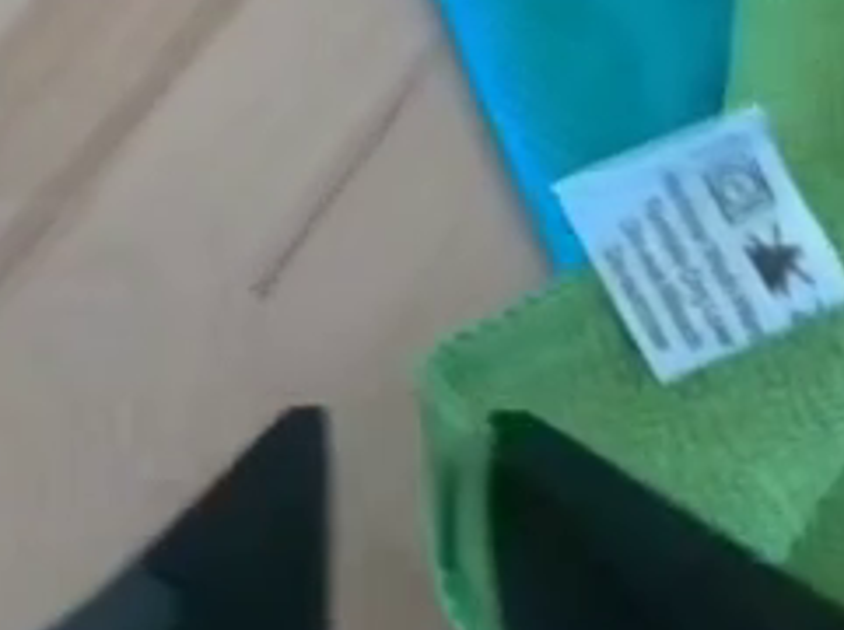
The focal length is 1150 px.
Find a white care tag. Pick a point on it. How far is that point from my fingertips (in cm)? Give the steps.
Where the fingertips would meet: pixel (424, 494), depth ≈ 10.9 cm
White care tag: pixel (705, 243), depth ≈ 13.7 cm
Forward = object depth − fingertip depth = 13.7 − 10.9 = 2.8 cm
Right of the fingertips ≈ 3.6 cm
Down from the fingertips ≈ -2.5 cm
Total distance = √(forward² + right² + down²) = √(2.8² + 3.6² + (-2.5)²) = 5.2 cm
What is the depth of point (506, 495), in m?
0.10
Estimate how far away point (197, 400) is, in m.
0.15
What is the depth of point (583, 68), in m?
0.15
